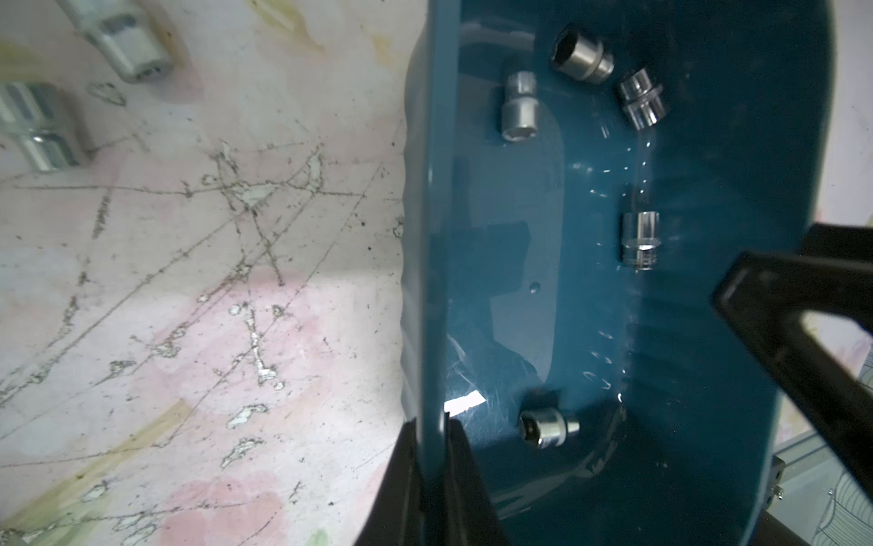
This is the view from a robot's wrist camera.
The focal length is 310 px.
offset to the chrome socket at column 113, row 23, gripper frame - 9.2 cm to the left, 10.7 cm up, 4.6 cm forward
